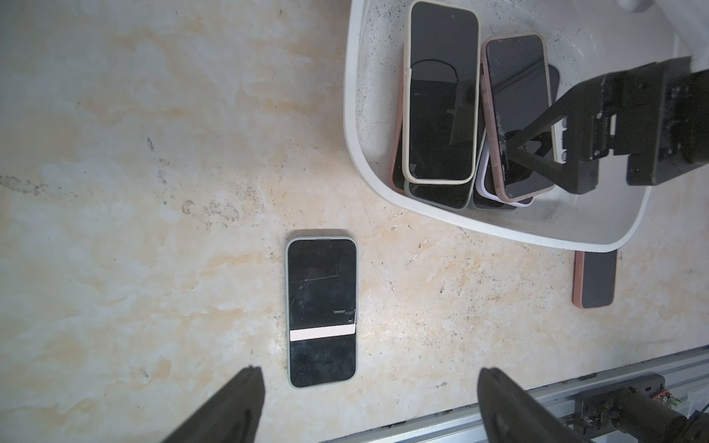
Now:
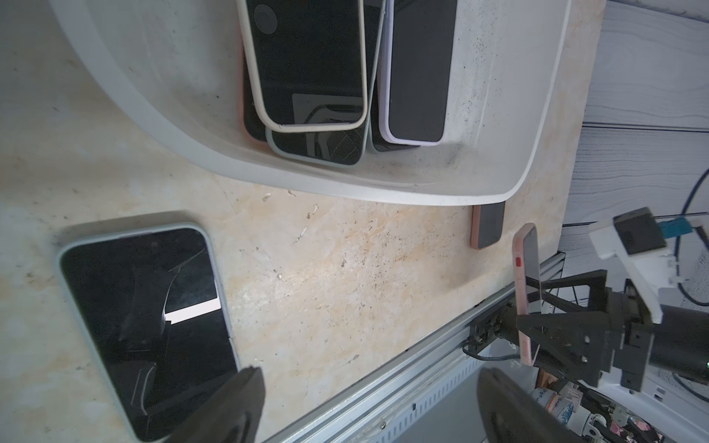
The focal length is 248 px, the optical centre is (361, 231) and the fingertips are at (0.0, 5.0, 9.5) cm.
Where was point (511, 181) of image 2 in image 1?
[616, 234]
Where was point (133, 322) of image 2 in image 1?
[308, 294]
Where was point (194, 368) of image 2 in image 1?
[331, 341]
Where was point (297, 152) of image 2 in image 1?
[422, 196]
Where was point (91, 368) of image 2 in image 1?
[280, 319]
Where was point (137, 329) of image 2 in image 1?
[309, 300]
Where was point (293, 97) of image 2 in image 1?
[425, 163]
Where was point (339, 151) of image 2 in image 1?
[451, 198]
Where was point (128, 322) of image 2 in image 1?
[306, 293]
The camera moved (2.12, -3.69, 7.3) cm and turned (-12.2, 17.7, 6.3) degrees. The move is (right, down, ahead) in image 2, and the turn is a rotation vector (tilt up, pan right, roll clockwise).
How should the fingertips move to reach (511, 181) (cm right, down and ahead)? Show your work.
Same point in image 1: (616, 234)
Lens distortion: small
Corrected for the turn = (616, 234) rotated by (12.2, -17.7, -6.3) degrees = (494, 166)
Disparity in x = 494 − 511 = -17 px
Pixels from centre = 494 − 361 = 133 px
Depth = (focal length × move right − pixels from centre × move ahead) ÷ disparity = (248 × 2.12 − 133 × 7.3) ÷ (-17) = (525.76 − 970.9) ÷ (-17) = -445.14 ÷ (-17) = 26.2 cm
Right of the camera ≈ 15.9 cm
Down from the camera ≈ -5.0 cm
From the fingertips = (right, down, depth) − fingertips = (15.9, -5.0, 26.2) − (0.0, 5.0, 9.5) = (15.9, -10.0, 16.7) cm
If I closed now, would that point be between the fingertips? no
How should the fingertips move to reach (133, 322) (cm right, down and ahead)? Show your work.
Same point in image 1: (308, 294)
Lens distortion: small
Corrected for the turn = (308, 294) rotated by (12.2, -17.7, -6.3) degrees = (228, 254)
Disparity in x = 228 − 133 = 95 px
Pixels from centre = 228 − 361 = -133 px
Depth = (focal length × move right − pixels from centre × move ahead) ÷ disparity = (248 × 2.12 − (-133) × 7.3) ÷ 95 = (525.76 − (-970.9)) ÷ 95 = 1496.66 ÷ 95 = 15.8 cm
Right of the camera ≈ -14.6 cm
Down from the camera ≈ 5.4 cm
From the fingertips = (right, down, depth) − fingertips = (-14.6, 5.4, 15.8) − (0.0, 5.0, 9.5) = (-14.6, 0.4, 6.3) cm
If I closed now, would that point be between the fingertips? no
